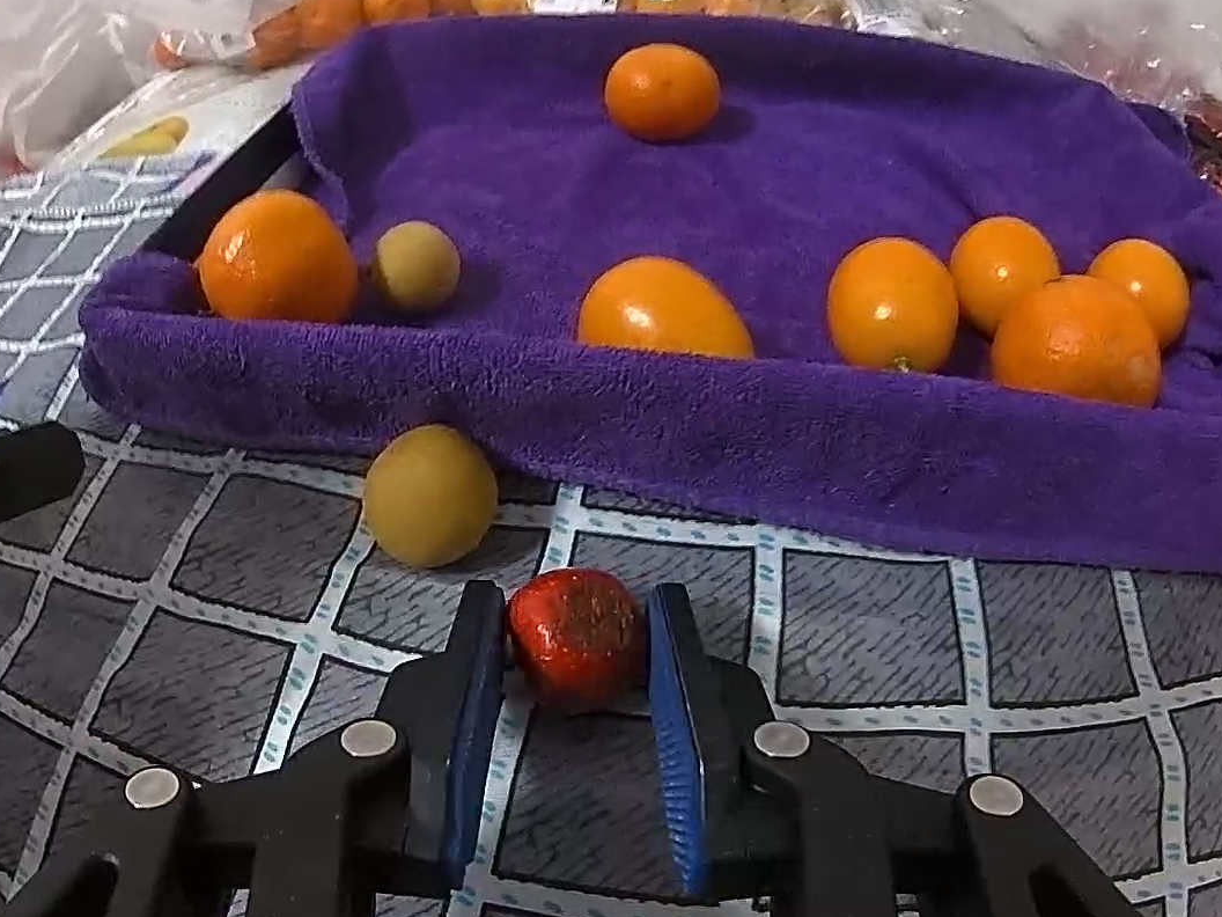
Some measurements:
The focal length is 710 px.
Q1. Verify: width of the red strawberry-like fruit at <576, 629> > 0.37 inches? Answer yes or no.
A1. Yes

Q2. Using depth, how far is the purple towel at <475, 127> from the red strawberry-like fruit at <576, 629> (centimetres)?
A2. 21.8 centimetres

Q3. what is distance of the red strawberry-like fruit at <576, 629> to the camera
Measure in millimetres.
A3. 107 millimetres

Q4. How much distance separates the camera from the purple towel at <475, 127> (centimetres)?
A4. 26.2 centimetres

